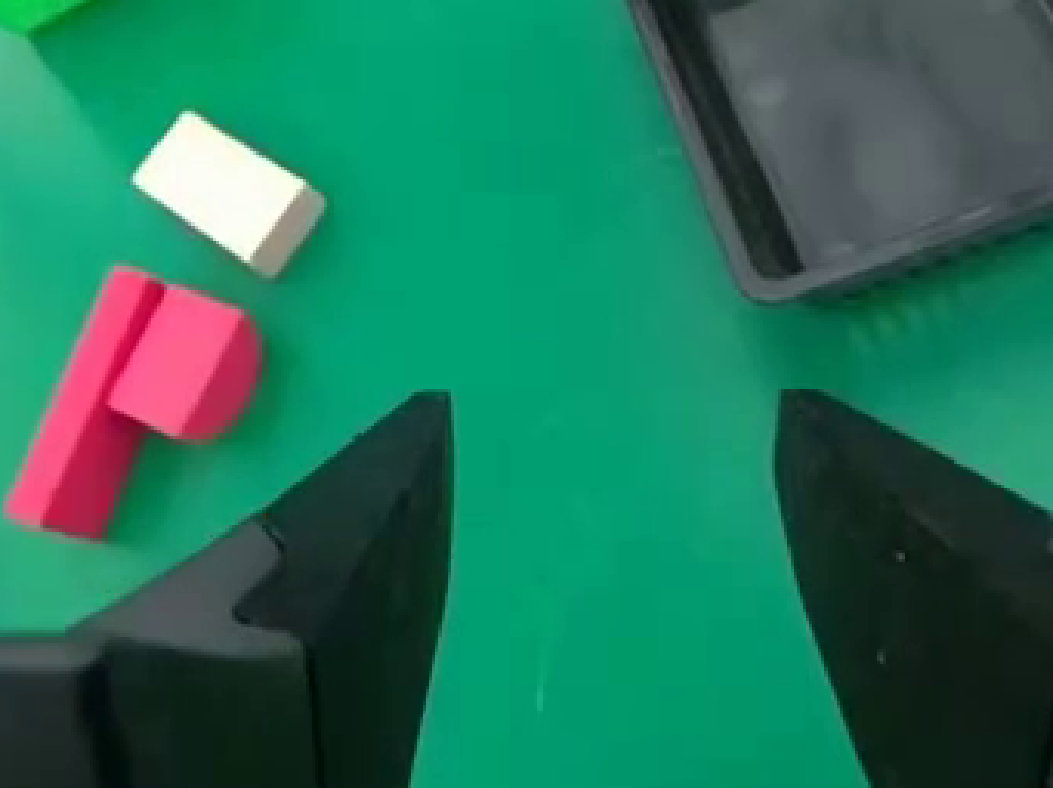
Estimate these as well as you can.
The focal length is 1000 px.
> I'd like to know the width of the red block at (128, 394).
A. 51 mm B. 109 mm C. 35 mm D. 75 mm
C
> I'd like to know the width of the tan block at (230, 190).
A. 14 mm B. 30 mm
B
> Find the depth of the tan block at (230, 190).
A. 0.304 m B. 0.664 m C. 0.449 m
A
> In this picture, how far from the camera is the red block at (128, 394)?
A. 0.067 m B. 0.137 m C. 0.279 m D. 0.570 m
C
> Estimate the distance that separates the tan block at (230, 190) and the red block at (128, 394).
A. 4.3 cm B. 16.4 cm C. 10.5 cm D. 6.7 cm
D
